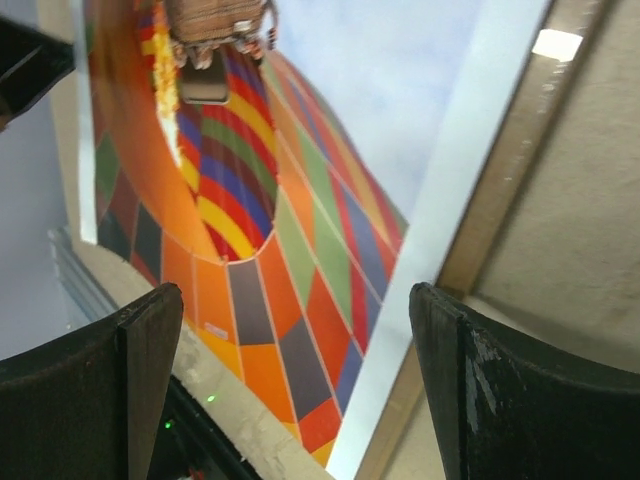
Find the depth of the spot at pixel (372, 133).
I'd say 6.1 in.

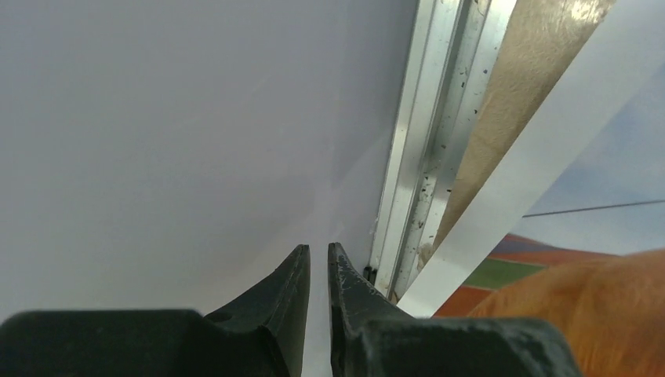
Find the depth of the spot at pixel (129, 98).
I'd say 3.2 in.

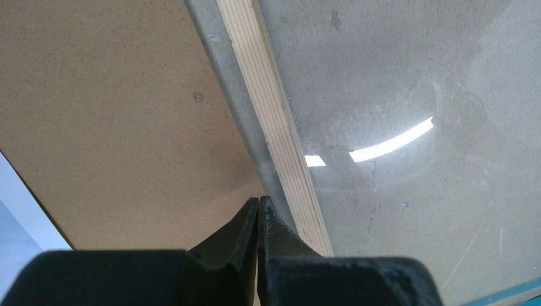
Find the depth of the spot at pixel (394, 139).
I'd say 7.0 in.

